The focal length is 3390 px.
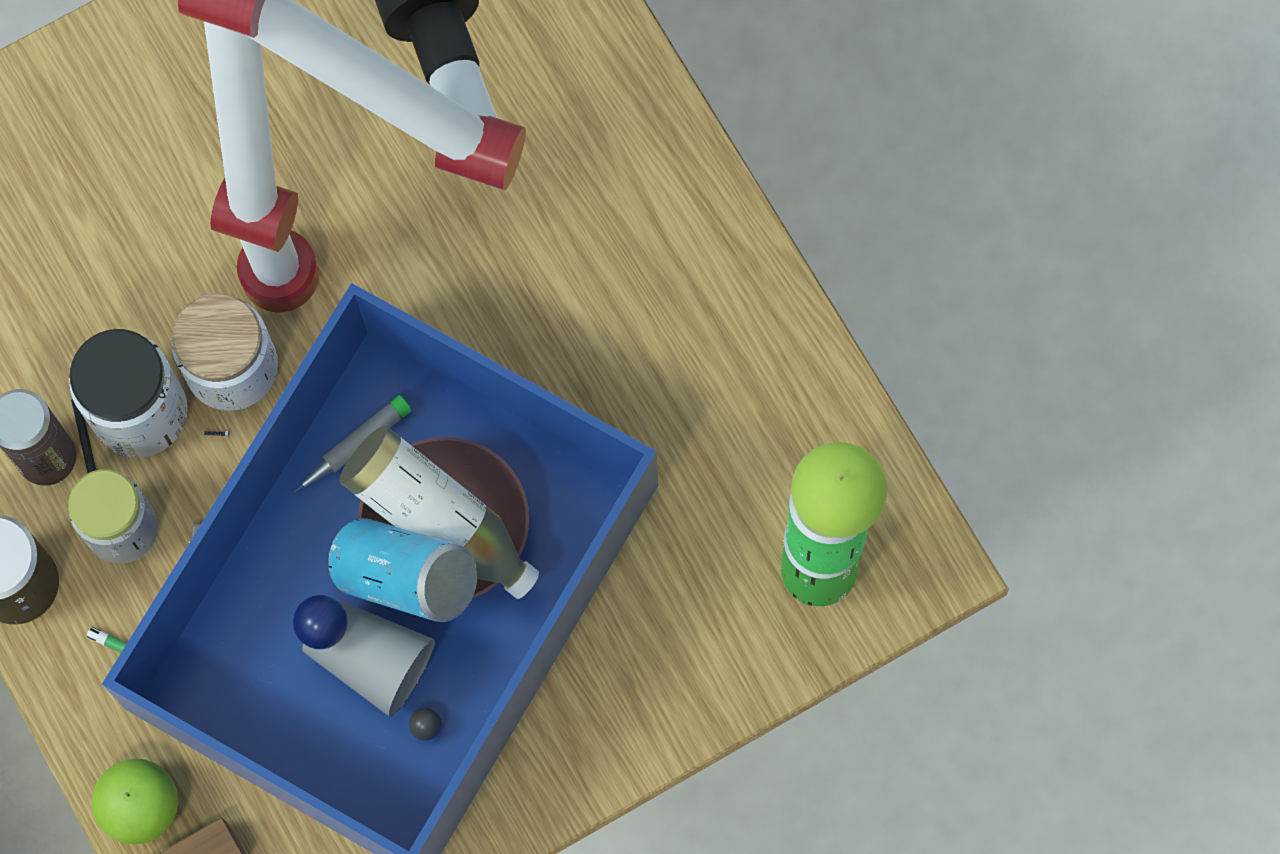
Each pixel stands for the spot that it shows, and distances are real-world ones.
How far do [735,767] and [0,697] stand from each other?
78.0 cm

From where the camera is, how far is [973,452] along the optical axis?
363.9cm

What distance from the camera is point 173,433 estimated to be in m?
2.963

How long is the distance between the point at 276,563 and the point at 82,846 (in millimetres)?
726

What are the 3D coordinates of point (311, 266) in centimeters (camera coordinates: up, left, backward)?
(14.1, 28.9, -299.0)

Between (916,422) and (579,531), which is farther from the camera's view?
(916,422)

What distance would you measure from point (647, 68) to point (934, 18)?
78.0 cm

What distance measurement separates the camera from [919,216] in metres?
3.709

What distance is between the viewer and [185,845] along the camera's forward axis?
285.8 centimetres

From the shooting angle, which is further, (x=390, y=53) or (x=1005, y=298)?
(x=1005, y=298)

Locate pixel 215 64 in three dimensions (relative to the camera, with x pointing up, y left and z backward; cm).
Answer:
(27.8, 32.6, -260.8)

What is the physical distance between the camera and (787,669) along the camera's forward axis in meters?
2.923

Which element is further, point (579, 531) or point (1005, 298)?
point (1005, 298)

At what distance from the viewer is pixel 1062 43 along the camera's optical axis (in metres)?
3.758

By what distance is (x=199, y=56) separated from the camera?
307.9cm

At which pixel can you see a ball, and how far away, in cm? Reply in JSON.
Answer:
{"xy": [425, 724], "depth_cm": 288.6}

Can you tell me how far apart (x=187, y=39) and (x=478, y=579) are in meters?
0.576

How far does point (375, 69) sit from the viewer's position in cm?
261.2
